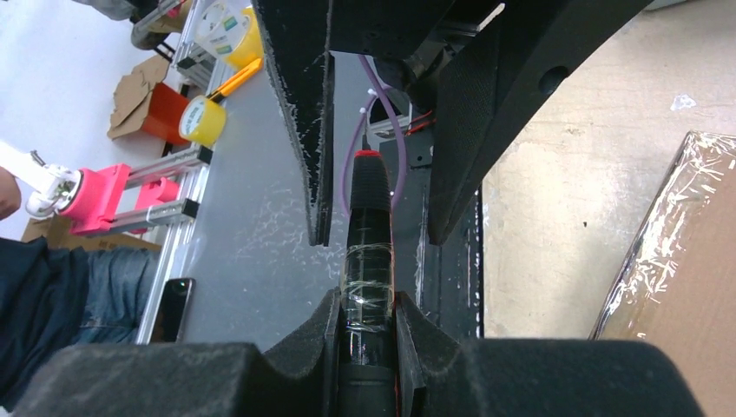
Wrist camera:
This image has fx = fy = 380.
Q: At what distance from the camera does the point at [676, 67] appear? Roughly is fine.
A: Around 34 centimetres.
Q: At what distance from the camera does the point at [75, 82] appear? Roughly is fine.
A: Around 235 centimetres.
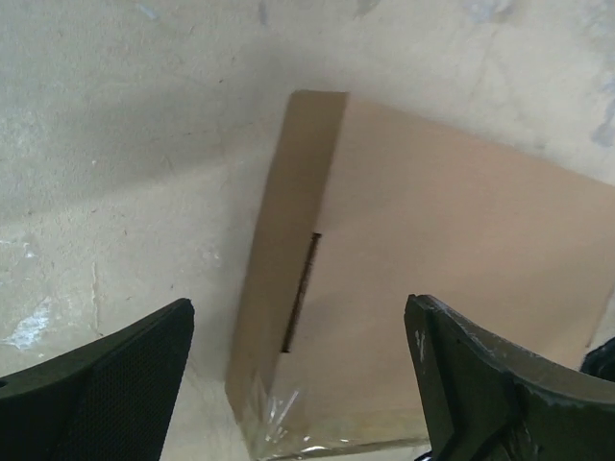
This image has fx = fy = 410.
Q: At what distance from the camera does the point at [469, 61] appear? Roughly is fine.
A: Around 26 centimetres.
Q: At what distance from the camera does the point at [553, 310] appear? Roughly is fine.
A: Around 27 centimetres.
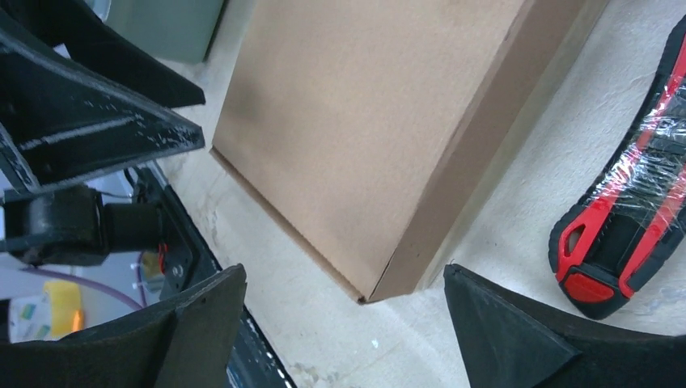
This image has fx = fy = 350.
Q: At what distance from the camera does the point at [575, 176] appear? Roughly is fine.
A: Around 17 centimetres.
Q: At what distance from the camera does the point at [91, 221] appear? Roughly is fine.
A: Around 37 centimetres.
